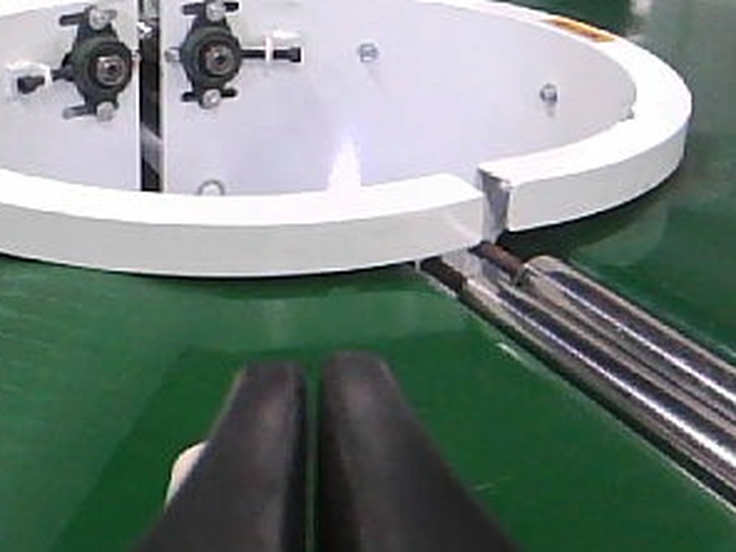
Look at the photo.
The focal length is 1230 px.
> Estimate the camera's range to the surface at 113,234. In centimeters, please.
66.8 cm
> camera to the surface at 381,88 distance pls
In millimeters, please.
1206 mm
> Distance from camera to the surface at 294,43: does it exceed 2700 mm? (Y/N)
N
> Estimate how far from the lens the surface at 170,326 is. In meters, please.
0.630 m
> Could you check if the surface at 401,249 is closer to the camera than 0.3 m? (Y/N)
N
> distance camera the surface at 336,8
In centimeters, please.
120.7 cm
